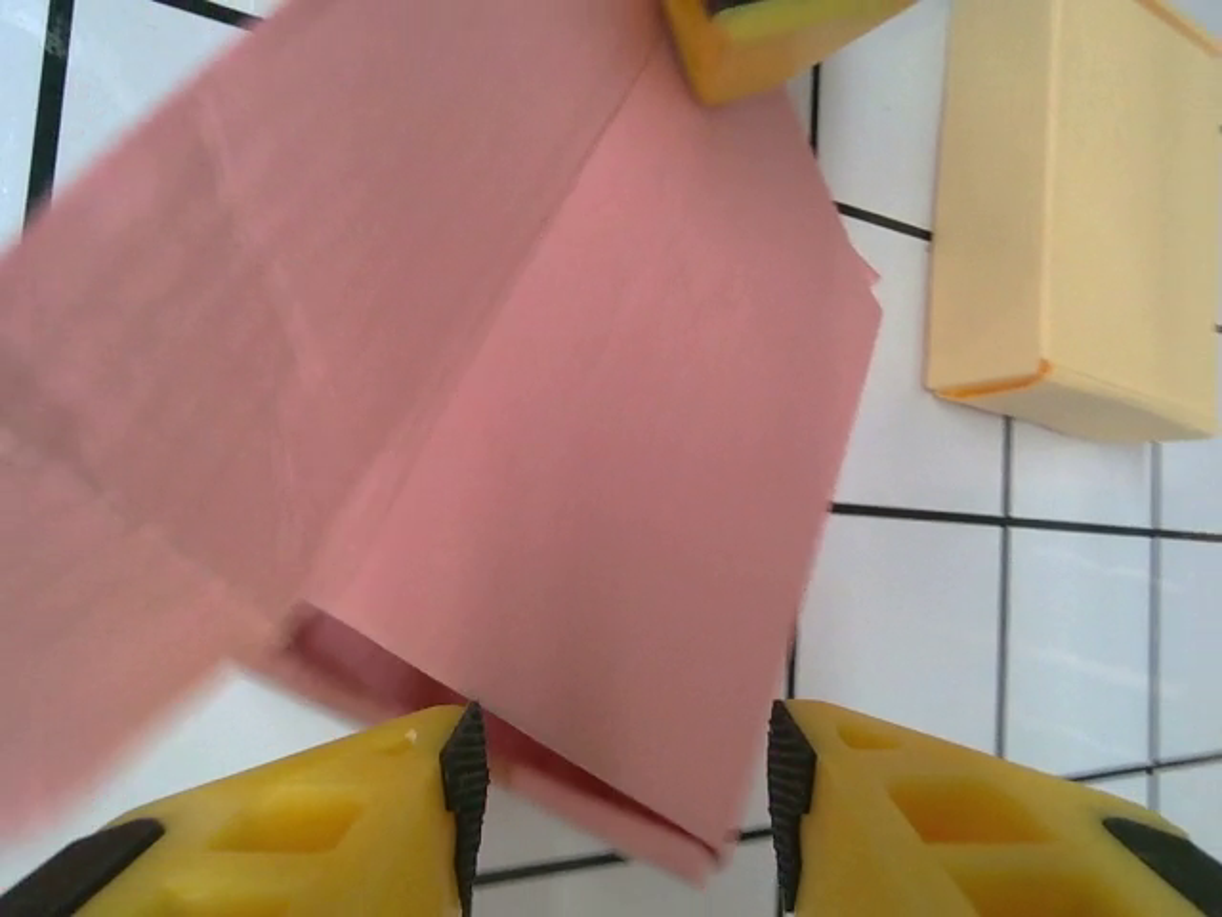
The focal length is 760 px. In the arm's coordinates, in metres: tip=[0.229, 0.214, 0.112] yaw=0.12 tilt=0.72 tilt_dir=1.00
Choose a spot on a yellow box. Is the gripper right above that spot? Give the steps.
Yellow box: at (1075, 224)
Where the gripper would land: (419, 638)
Error right in the image ≈ 0.197 m
Error up in the image ≈ 0.119 m
Image right, in the arm's axes = (cos(yaw), sin(yaw)) = (cos(0.12), sin(0.12)) = (0.993, 0.120)
Image up, in the arm's axes = (-sin(yaw), cos(yaw)) = (-0.120, 0.993)
Move = error right × image right + error up × image up = 0.197 × (0.993, 0.120) + 0.119 × (-0.120, 0.993) = (0.181, 0.142) m
New position = tip + move = (0.229, 0.214) + (0.181, 0.142) = (0.410, 0.356) m
Distance to move = √(0.181² + 0.142²) = 0.230 m
Lined up (within 0.02 m)? 0.230 ≥ 0.02, so no
